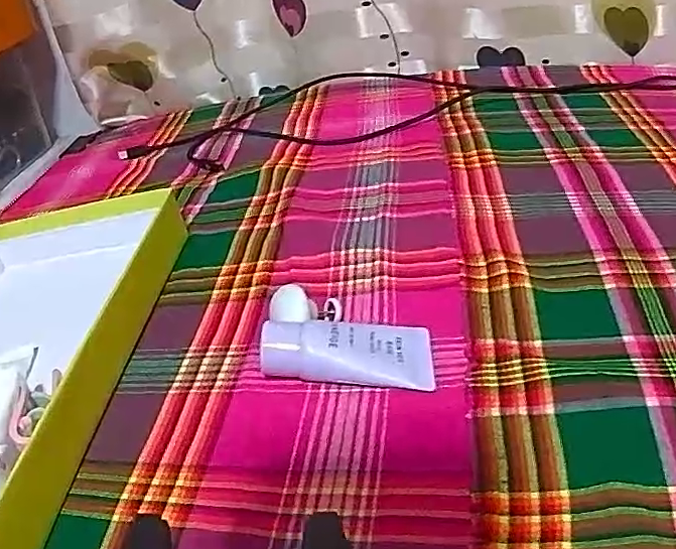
What's the difference between how far the spot at pixel <115, 27> is and how far the spot at pixel <627, 524> is from the camera?
Answer: Around 390 mm deeper.
Along the camera's optical axis, how much farther is the spot at pixel <592, 92> than the spot at pixel <179, 398>?
Answer: Something like 233 mm.
Which lies at a shorter distance from the camera: the spot at pixel <541, 396> or the spot at pixel <311, 178>?
Answer: The spot at pixel <541, 396> is closer to the camera.
Can you tell if the spot at pixel <246, 8> is more than 1000 mm away from the camera? Write 1 for yes and 0 for no.
Answer: 0
Can you measure the spot at pixel <311, 178> to the spot at pixel <541, 396>?
Answer: Around 241 mm.
Using depth, how far is the spot at pixel <246, 8> from the spot at pixel <592, 92>?
Answer: That's roughly 345 mm.
